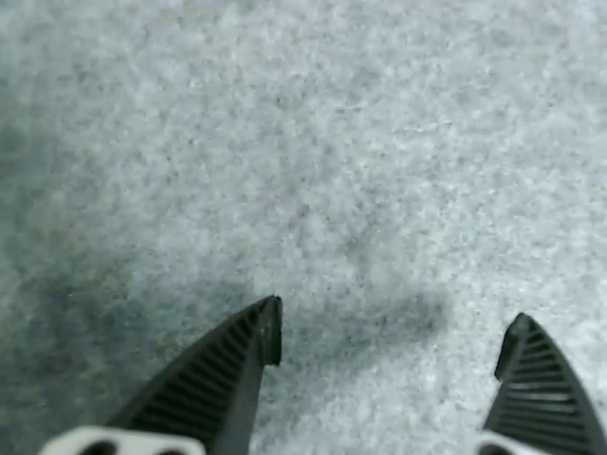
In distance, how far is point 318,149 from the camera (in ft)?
0.47

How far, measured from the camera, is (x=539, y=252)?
141 mm

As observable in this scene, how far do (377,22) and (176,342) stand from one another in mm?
126

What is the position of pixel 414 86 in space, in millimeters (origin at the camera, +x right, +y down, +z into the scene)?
(34, -48, 147)

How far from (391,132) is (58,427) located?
0.14m

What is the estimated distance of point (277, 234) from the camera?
13.8 centimetres

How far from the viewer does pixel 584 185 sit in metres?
0.15

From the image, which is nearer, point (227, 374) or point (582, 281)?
point (227, 374)

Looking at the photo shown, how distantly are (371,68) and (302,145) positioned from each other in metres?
0.04

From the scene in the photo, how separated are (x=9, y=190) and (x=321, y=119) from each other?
0.334 ft

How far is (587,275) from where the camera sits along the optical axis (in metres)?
0.14

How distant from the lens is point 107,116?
0.14 metres

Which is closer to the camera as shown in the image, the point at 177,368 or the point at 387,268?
the point at 177,368

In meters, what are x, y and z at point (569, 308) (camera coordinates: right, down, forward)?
(0.083, 0.026, 0.139)

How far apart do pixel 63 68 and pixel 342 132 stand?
0.10 m

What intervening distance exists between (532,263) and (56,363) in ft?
0.50

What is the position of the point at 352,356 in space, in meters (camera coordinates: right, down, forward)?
(0.012, 0.040, 0.134)

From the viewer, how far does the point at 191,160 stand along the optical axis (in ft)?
0.46

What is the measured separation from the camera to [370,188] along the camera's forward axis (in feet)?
0.46

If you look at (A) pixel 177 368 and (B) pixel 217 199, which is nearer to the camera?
(A) pixel 177 368

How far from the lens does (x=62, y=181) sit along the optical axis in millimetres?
136
